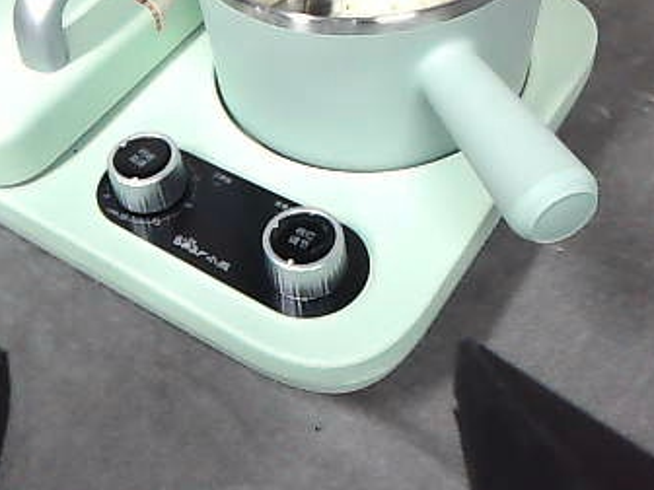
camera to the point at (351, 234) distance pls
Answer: 37.0 cm.
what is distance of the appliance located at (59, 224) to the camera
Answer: 38.4 cm.
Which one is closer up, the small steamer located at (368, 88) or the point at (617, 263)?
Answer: The small steamer located at (368, 88).
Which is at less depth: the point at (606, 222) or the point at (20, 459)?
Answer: The point at (20, 459).
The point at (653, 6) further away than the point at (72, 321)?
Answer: Yes.
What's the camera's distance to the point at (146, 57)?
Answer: 43.1 cm.
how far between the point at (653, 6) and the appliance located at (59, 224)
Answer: 36.9 cm.
